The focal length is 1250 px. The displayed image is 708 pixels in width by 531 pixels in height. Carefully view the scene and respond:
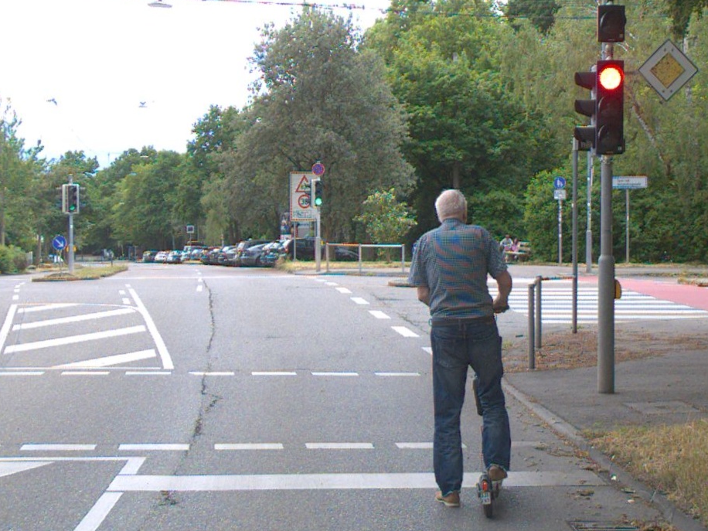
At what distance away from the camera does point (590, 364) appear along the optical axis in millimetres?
14890

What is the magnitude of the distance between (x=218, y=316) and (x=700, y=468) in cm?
1538

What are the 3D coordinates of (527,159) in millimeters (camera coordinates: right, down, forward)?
(8904, -5186, 63831)

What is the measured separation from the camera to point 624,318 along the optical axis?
75.5ft

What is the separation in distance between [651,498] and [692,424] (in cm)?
154

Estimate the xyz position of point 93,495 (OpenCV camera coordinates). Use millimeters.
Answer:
(-1573, 1330, 7616)

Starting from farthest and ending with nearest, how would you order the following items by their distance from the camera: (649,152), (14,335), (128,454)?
(649,152) → (14,335) → (128,454)

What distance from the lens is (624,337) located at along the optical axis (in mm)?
18455

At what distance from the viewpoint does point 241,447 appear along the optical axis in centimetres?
938

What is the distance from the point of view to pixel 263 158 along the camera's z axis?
5228 centimetres

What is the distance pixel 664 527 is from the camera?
22.5ft

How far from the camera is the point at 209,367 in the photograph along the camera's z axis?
14708 mm

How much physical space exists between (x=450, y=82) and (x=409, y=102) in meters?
2.90

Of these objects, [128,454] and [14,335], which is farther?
[14,335]

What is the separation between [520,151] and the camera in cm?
6234

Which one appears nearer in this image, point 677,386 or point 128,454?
point 128,454

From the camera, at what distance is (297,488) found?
309 inches

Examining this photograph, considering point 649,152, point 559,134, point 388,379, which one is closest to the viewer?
point 388,379

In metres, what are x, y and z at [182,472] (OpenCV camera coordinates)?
(-1.15, 1.32, 8.39)

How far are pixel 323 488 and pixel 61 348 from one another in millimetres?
9854

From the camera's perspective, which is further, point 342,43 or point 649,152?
point 342,43

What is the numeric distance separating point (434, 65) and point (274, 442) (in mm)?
52855

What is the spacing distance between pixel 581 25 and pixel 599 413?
34.7 meters
